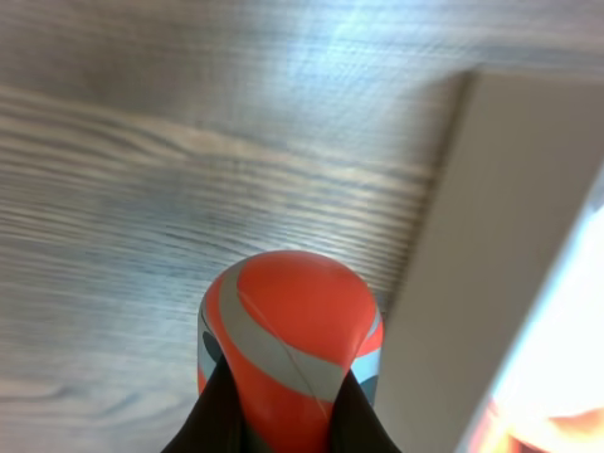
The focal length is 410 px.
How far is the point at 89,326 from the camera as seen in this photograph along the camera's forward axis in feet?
0.703

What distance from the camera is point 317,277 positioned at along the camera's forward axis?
0.298ft

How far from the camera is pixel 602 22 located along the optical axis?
18.5 cm

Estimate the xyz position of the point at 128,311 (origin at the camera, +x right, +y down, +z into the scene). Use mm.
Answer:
(-92, 45, 214)

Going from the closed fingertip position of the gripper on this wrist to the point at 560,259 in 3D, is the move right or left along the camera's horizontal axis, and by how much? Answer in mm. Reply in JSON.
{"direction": "right", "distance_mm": 82}

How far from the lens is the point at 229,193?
0.638 ft

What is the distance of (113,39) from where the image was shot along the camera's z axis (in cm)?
16.2

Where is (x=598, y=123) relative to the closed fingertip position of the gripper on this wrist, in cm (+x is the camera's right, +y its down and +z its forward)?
(8.9, -6.3, 2.4)

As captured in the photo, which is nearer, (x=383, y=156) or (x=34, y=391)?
(x=383, y=156)

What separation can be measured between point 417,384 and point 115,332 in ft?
0.519

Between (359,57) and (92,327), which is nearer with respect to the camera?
(359,57)

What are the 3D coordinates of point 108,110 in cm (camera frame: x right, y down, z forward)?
(-8.3, -5.0, 17.2)

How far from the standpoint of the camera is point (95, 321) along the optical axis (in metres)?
0.213

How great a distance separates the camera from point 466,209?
176mm

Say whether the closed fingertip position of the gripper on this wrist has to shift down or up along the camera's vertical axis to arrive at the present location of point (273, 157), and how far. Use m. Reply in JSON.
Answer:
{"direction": "up", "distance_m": 0.066}

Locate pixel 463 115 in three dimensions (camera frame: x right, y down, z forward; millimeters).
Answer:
(74, -51, 190)

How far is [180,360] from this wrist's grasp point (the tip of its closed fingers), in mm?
157

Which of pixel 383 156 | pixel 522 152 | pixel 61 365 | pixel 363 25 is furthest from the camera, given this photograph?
pixel 61 365

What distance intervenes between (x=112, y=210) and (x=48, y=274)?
50mm

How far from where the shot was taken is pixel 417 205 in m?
0.210

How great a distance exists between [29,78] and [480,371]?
0.694 feet

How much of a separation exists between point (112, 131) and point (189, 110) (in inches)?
1.38

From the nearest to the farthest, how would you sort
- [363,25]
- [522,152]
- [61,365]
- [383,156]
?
[522,152] < [363,25] < [383,156] < [61,365]

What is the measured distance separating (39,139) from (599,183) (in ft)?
0.681

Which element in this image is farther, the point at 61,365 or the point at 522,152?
the point at 61,365

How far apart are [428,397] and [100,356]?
0.173 metres

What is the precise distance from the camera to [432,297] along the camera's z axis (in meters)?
0.192
